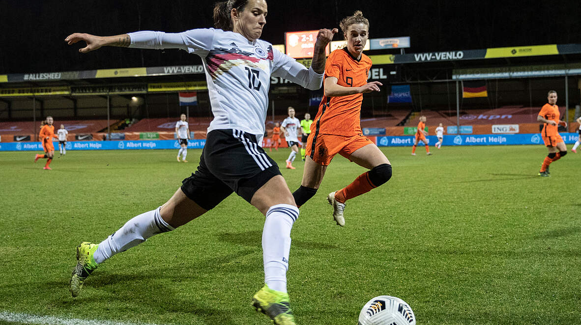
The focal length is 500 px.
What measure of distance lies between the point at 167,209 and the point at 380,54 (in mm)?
40332

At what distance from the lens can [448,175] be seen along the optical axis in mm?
13373

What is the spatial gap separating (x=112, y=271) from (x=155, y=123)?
154 ft

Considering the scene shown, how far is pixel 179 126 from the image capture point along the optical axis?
22.8 m

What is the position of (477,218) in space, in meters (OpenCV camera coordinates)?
(2.60, 0.77, 6.93)

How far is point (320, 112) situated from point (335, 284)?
2732 mm

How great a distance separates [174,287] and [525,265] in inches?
119

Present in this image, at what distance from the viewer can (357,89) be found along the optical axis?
13.3ft

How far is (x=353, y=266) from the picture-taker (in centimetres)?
443

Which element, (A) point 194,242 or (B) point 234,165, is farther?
(A) point 194,242

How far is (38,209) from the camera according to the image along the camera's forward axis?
825cm

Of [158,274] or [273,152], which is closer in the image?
[158,274]

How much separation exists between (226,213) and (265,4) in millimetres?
4942

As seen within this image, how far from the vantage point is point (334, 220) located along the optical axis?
691 centimetres

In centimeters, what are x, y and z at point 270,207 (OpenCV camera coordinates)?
(-12, 26, 290)

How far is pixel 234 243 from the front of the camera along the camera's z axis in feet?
18.0

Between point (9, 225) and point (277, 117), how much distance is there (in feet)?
137

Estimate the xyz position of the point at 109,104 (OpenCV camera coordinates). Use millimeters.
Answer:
(-18976, -6035, 52853)

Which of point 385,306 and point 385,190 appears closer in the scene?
point 385,306

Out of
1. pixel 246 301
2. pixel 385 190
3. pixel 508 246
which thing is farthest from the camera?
pixel 385 190

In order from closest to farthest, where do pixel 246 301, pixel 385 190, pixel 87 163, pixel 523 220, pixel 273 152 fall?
pixel 246 301 → pixel 523 220 → pixel 385 190 → pixel 87 163 → pixel 273 152

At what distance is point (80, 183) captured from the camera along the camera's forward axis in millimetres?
12705

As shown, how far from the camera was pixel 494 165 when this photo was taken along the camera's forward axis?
1661 centimetres
